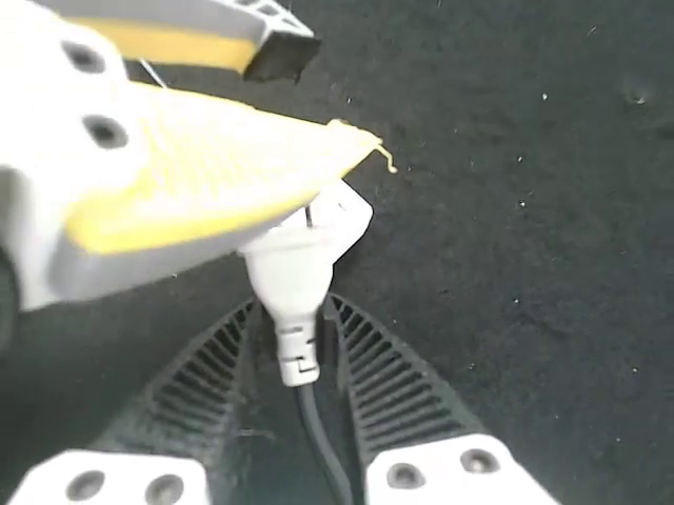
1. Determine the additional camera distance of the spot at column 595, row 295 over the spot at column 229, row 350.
106 mm
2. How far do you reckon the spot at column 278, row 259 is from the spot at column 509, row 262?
127 mm
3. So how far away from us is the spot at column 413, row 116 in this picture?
221 mm
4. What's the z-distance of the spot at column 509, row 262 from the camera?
206 mm
